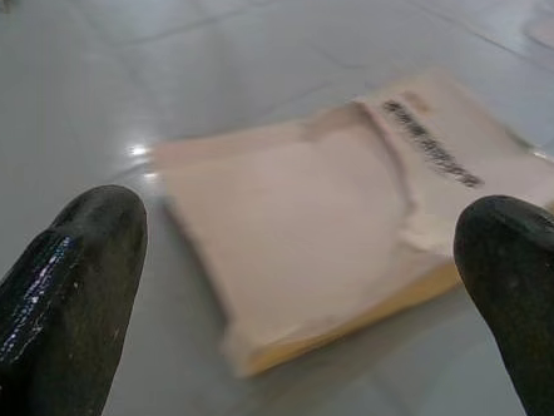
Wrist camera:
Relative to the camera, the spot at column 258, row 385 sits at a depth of 15 centimeters.
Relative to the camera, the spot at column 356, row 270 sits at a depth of 18 centimeters.
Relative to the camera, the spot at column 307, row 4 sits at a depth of 37 centimeters.
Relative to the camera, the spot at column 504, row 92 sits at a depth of 28 centimeters.
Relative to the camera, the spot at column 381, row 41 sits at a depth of 33 centimeters.
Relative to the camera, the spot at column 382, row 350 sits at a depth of 16 centimeters.
